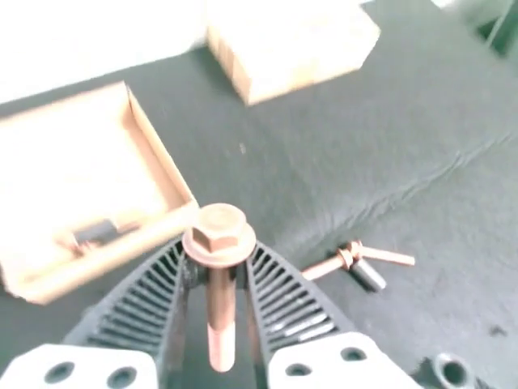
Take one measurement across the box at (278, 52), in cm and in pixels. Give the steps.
Real size ≈ 22.7 cm
Opposite edges: (212, 52), (370, 52)
Apparent size = 370 - 212 = 158 px
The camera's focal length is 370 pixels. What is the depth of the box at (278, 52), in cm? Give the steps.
Distance from the camera = focal length × real size / apparent size = 370 × 22.7 / 158 = 53.2 cm
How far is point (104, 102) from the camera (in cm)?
41.3
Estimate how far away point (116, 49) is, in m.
0.47
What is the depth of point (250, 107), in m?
0.47
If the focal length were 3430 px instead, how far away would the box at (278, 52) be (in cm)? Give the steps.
Distance from the camera = focal length × real size / apparent size = 3430 × 22.7 / 158 = 492.8 cm
